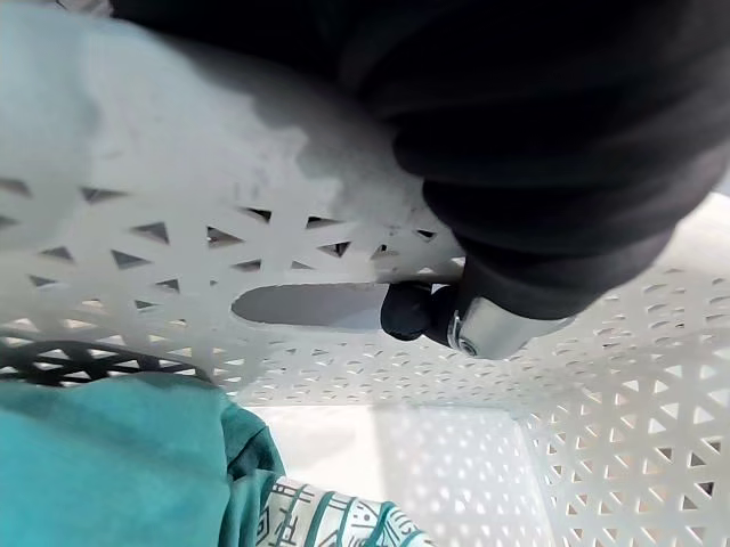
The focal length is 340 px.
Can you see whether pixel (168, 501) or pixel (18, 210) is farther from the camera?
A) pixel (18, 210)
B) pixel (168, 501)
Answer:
B
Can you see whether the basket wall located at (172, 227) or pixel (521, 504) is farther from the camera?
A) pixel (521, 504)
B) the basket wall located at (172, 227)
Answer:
A
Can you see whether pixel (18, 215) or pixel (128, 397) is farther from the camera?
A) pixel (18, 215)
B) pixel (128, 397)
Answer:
B
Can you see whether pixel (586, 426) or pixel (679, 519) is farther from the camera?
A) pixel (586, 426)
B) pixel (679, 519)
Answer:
A
